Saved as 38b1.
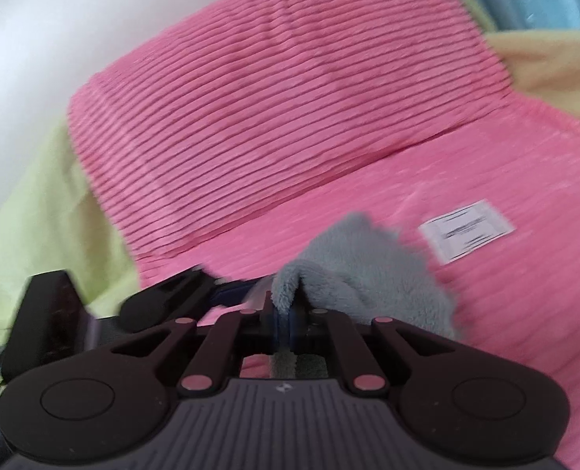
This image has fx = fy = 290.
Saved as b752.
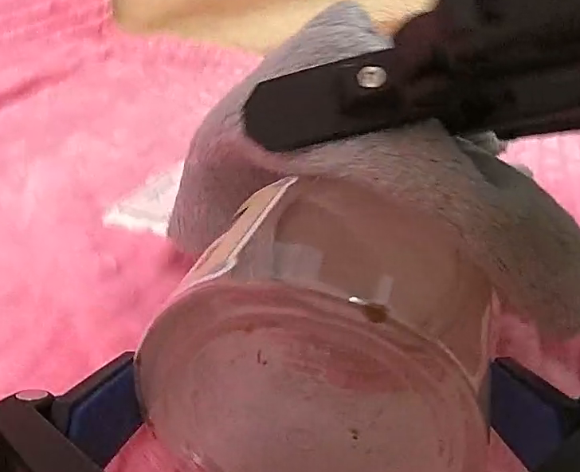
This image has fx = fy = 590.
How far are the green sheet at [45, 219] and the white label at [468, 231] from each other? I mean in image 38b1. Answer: 0.896 m
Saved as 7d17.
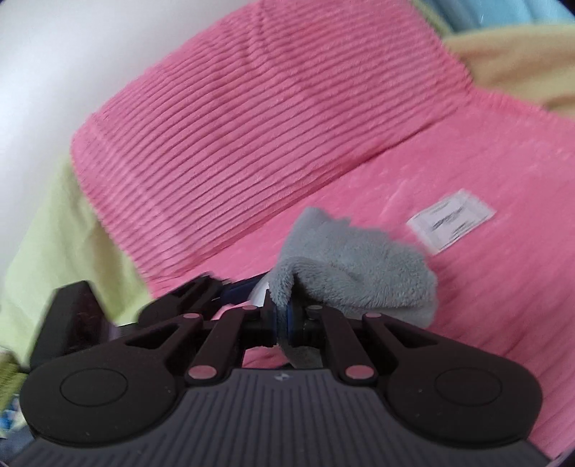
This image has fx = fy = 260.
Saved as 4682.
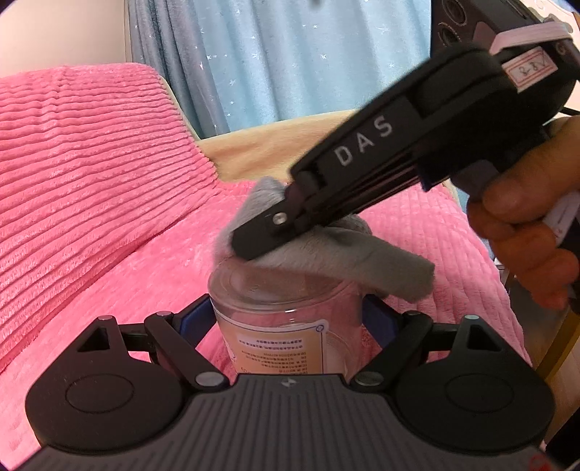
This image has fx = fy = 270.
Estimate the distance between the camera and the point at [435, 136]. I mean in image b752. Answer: The camera is 0.129 m from the point at [435, 136].
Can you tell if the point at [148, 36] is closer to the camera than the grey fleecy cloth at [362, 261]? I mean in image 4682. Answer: nope
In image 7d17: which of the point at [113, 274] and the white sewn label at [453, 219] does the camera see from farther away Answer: The point at [113, 274] sits farther back.
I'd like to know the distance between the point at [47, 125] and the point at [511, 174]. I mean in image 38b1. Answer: roughly 1.083 m
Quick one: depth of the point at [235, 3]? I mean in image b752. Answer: That's 0.618 m.
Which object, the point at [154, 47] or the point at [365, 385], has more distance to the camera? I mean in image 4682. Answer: It would be the point at [154, 47].
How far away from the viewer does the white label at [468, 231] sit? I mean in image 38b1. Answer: 0.254 m or so.
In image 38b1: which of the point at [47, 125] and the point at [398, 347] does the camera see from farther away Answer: The point at [47, 125] is further.
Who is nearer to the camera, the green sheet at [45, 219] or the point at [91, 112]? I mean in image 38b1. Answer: I'd say the point at [91, 112].
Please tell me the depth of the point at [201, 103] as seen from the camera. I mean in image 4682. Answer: The camera is 0.732 m from the point at [201, 103].
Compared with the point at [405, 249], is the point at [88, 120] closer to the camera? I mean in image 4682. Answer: nope
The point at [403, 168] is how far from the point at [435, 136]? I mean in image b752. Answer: roughly 0.011 m
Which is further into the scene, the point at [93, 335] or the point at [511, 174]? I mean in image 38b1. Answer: The point at [511, 174], by depth.
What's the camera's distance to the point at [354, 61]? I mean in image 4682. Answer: About 0.632 m.
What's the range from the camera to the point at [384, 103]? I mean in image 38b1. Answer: Around 0.454 m.
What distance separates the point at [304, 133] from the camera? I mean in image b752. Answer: Depth: 0.140 m.
